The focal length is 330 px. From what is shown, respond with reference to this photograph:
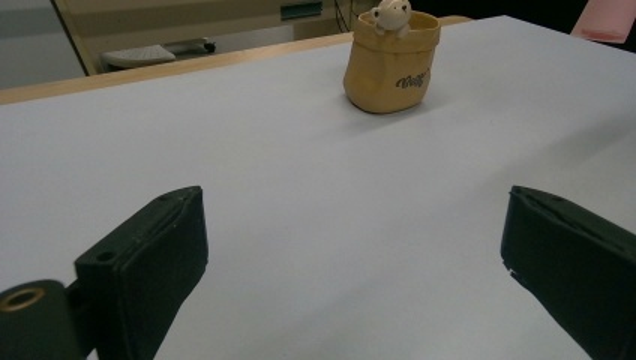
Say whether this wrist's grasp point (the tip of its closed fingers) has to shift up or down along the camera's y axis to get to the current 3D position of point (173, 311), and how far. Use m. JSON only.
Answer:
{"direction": "down", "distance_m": 0.023}

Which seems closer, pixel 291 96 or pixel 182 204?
pixel 182 204

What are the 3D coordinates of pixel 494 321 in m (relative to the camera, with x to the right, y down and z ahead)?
(0.089, 0.072, 0.164)

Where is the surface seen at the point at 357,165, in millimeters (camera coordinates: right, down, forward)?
(31, -11, 256)

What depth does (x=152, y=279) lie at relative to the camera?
0.067 meters

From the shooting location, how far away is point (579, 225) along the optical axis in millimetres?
61

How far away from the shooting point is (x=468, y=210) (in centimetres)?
22.3

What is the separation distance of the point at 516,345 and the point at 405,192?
4.36 inches

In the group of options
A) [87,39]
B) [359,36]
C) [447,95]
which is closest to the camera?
[359,36]

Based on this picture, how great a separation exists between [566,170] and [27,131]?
17.81 inches

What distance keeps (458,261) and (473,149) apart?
0.126 m

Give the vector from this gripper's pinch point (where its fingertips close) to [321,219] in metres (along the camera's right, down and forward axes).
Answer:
(-0.007, 0.018, 0.099)

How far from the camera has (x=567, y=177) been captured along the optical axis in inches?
9.97

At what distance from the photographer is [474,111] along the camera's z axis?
1.078ft

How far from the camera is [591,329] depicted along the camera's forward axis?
6.0cm

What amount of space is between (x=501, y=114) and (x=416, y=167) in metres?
0.138

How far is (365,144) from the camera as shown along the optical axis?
27.8cm

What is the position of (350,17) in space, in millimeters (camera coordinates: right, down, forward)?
(156, -801, 1594)

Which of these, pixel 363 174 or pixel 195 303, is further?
pixel 363 174

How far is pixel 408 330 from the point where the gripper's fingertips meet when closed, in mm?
88

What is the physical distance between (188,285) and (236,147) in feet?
0.652

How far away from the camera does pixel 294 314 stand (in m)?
0.164

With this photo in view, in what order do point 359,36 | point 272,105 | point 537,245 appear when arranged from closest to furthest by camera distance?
point 537,245, point 359,36, point 272,105

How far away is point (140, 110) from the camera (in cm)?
31.1

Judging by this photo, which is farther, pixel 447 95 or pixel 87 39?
pixel 87 39

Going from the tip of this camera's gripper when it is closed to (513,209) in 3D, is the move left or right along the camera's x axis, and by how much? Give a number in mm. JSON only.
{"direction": "right", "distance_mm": 37}

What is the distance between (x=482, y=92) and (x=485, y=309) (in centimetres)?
27.3
